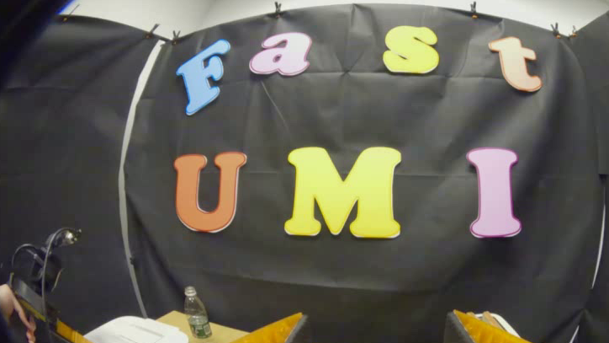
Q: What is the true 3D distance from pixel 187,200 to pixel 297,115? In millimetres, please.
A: 517 mm
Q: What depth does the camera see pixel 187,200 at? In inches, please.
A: 36.8 in
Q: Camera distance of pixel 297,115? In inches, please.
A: 36.1 in
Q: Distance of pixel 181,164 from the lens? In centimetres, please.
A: 96.2 cm
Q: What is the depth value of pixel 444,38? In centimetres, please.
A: 84.1 cm
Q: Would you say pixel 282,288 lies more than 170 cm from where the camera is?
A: No
